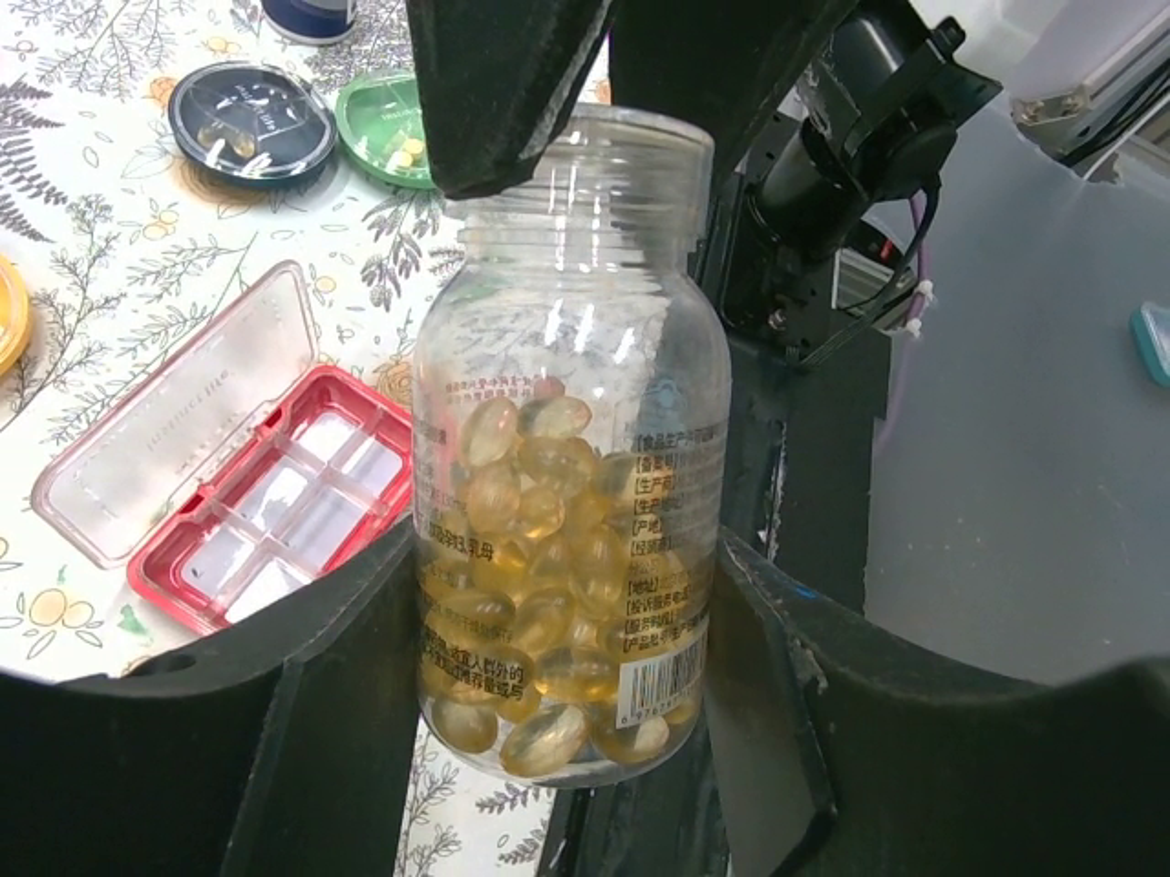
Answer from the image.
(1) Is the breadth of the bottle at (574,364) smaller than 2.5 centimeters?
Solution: no
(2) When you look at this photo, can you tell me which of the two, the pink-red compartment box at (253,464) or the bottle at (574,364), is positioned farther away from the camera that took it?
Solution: the pink-red compartment box
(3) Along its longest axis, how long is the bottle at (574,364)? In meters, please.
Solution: 0.094 meters
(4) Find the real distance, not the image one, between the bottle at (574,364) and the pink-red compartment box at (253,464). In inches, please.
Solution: 8.8 inches
